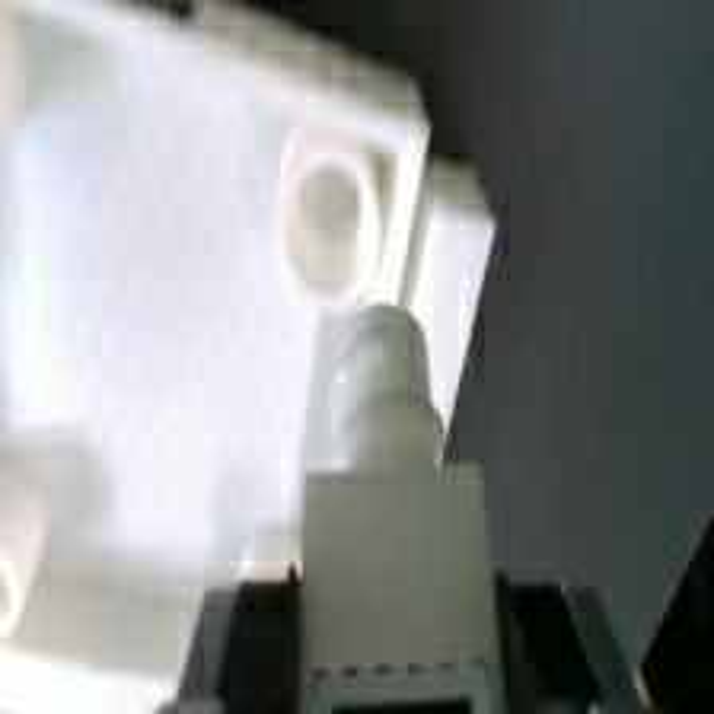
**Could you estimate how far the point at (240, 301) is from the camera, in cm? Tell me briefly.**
The camera is separated from the point at (240, 301) by 19.0 centimetres.

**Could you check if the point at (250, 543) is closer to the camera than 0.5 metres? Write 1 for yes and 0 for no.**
1

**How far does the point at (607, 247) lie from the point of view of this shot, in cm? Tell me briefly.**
The distance between the lens and the point at (607, 247) is 19.5 centimetres.

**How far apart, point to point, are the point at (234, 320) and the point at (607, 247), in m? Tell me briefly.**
Measured point to point, the point at (234, 320) and the point at (607, 247) are 0.144 metres apart.

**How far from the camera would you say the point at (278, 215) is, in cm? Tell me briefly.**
The range from the camera to the point at (278, 215) is 15.8 centimetres.

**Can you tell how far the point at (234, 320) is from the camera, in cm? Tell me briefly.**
The z-distance from the camera to the point at (234, 320) is 19.2 centimetres.

